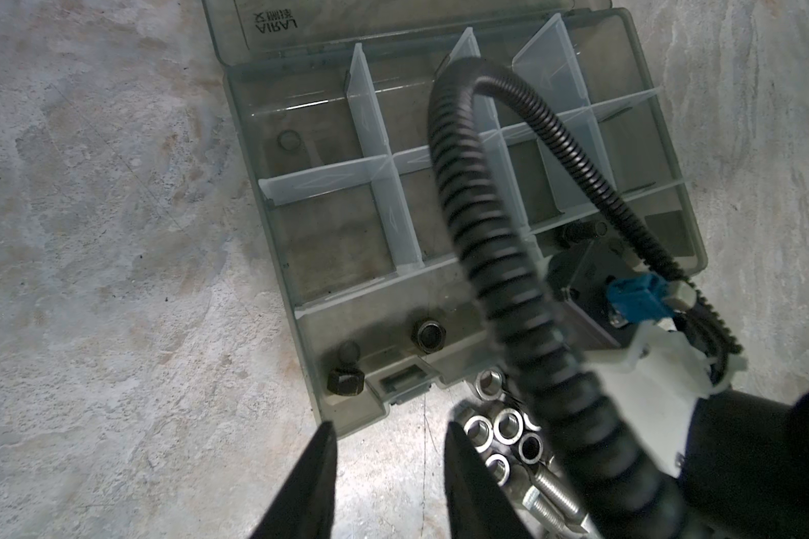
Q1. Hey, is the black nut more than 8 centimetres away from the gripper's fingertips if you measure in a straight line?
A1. yes

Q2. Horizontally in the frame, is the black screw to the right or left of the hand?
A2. left

